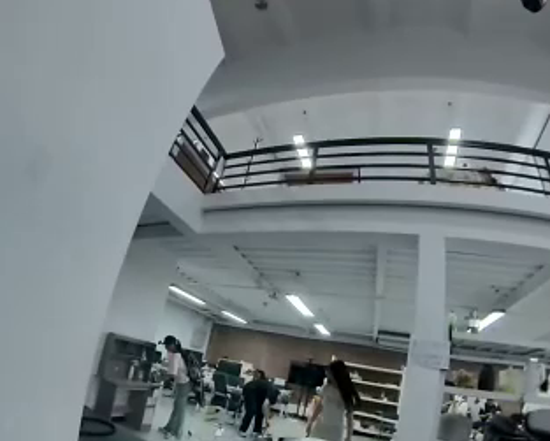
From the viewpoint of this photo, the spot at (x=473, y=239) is 197.7 cm away.
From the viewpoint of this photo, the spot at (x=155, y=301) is 396.9 cm away.
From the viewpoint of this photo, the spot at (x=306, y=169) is 336.3 cm away.
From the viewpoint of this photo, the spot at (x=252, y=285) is 491.8 cm away.
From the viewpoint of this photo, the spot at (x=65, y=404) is 34.0 cm away.
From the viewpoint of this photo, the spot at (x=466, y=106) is 482.8 cm away.
